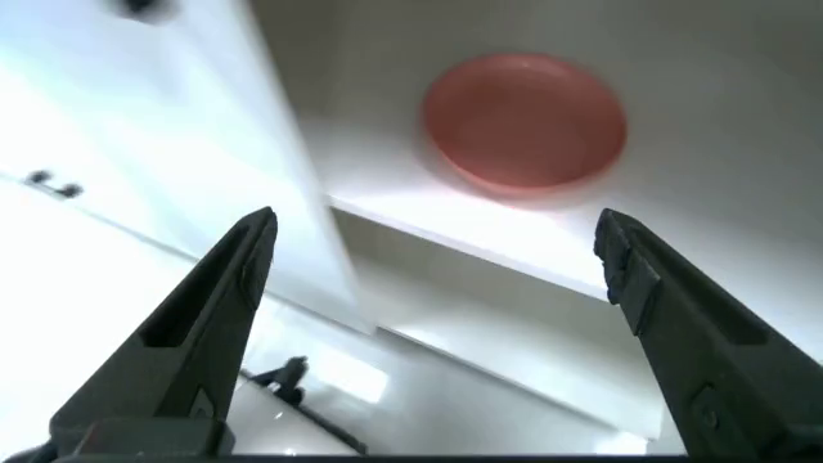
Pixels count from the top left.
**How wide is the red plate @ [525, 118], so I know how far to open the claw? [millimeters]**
Around 162 mm.

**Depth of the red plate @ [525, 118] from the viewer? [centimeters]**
Around 34.8 cm.

